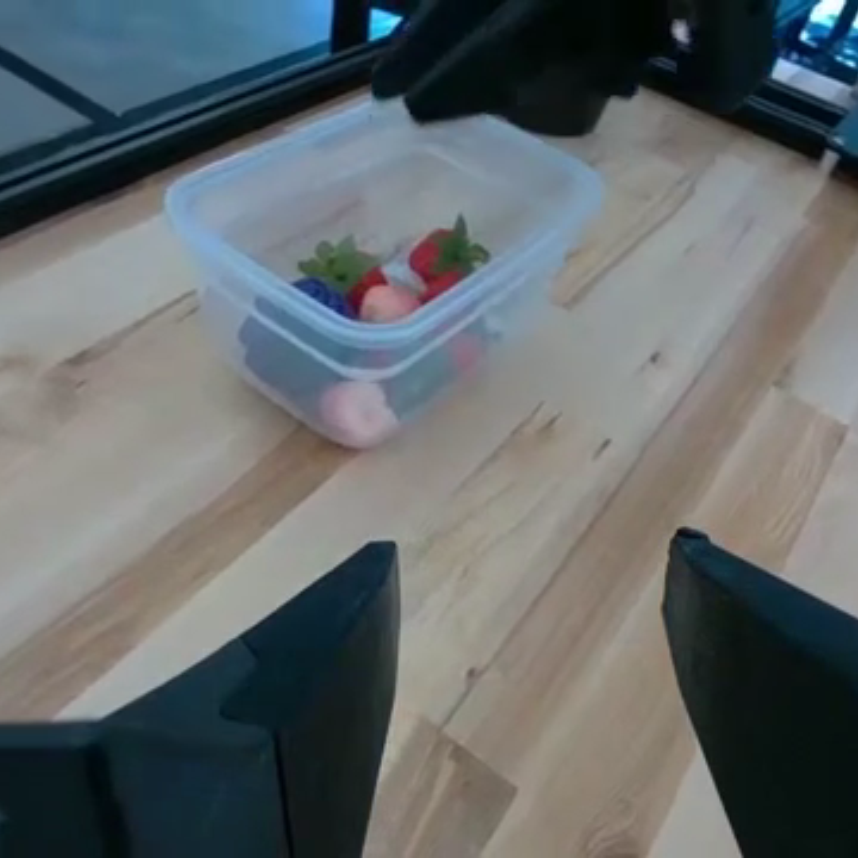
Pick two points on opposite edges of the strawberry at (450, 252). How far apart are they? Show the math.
Actual size ~ 3.3 cm
Edges: (418, 276), (470, 238)
Apparent size = sqrt((470 - 418)**2 + (276 - 238)**2) = 64 px
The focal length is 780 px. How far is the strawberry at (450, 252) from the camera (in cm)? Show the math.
Distance from the camera = focal length * actual size / apparent size = 780 * 3.3 / 64 = 40.2 cm
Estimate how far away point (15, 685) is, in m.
0.24
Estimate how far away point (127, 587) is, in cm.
27.4
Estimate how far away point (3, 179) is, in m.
0.39
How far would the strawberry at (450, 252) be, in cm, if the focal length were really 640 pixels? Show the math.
Distance from the camera = focal length * actual size / apparent size = 640 * 3.3 / 64 = 33.0 cm
